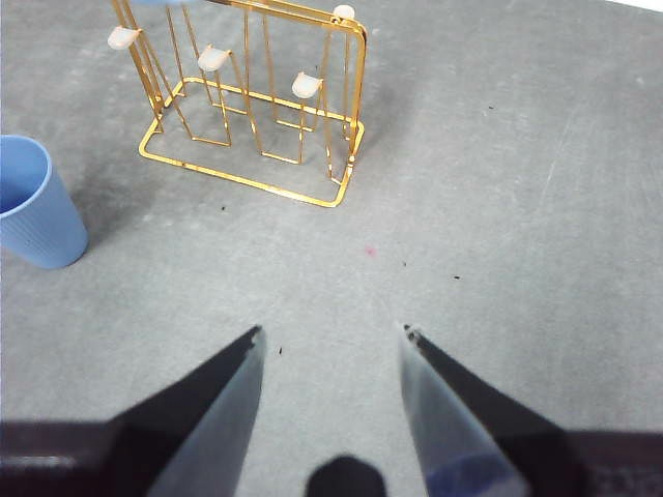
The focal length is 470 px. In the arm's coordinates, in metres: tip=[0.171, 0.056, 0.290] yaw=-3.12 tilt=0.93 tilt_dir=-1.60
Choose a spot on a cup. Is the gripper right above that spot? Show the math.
Cup: at (42, 228)
Spot straight below the gripper: (309, 465)
Error right in the picture ~ -0.224 m
Error up in the picture ~ 0.161 m
Picture right, in the arm's axes = (cos(yaw), sin(yaw)) = (cos(-3.12), sin(-3.12)) = (-1.000, -0.022)
Picture up, in the arm's axes = (-sin(yaw), cos(yaw)) = (0.022, -1.000)
Move = error right * picture right + error up * picture up = -0.224 * (-1.000, -0.022) + 0.161 * (0.022, -1.000) = (0.228, -0.156) m
Target = tip + move = (0.171, 0.056) + (0.228, -0.156) = (0.399, -0.100) m
Distance to move = sqrt(0.228**2 + (-0.156)**2) = 0.276 m
Lined up (within 0.02 m)? 0.276 >= 0.02, so no
